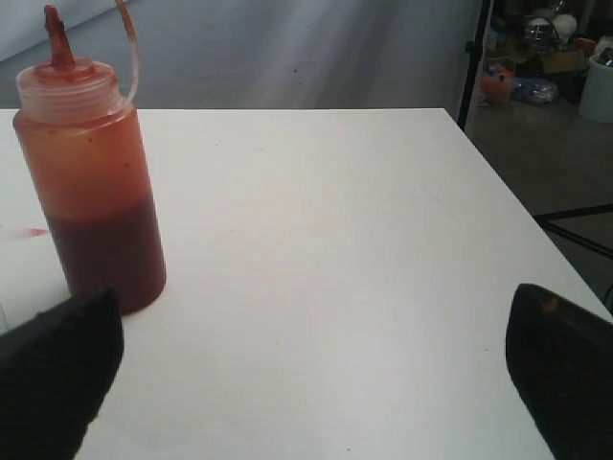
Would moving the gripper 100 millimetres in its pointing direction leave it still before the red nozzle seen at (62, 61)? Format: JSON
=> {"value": true}
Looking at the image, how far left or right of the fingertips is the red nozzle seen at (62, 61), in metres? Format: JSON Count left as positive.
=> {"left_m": 0.140}
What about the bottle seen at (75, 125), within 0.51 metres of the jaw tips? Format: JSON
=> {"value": true}
